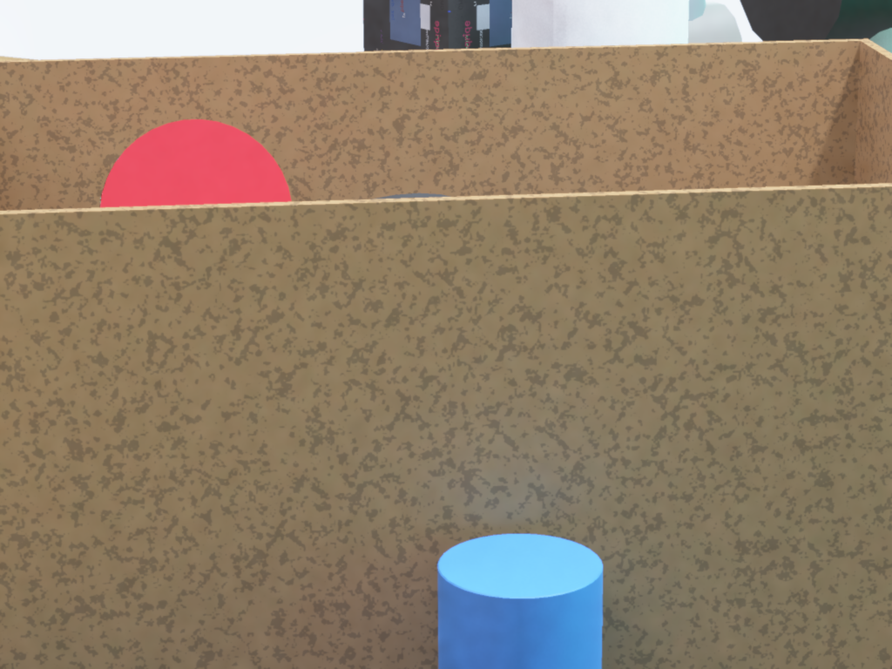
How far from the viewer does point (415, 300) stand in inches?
27.62

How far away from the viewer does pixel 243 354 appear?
0.701 metres

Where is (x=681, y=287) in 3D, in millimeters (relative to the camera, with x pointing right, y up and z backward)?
(72, 15, -709)

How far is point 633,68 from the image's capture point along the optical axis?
3.114 feet

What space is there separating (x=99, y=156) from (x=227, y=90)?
2.31 inches

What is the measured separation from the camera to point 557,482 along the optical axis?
28.48 inches

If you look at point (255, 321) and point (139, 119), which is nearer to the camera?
point (255, 321)

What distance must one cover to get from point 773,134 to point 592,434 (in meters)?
0.284

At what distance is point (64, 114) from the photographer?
0.931 m

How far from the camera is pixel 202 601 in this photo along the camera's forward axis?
723 millimetres

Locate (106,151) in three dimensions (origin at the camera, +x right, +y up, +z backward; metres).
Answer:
(-0.138, 0.075, -0.937)

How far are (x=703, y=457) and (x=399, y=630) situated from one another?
111mm

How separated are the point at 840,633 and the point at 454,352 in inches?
6.33

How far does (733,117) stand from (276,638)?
0.343 m

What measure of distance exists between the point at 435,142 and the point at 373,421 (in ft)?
0.858

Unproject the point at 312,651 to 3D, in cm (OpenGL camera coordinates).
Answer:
(-4.2, -10.0, -73.2)

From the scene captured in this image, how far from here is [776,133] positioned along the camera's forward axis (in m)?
0.963

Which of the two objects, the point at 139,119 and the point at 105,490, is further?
the point at 139,119

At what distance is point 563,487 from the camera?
2.376 feet

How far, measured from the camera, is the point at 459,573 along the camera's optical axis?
0.692 meters
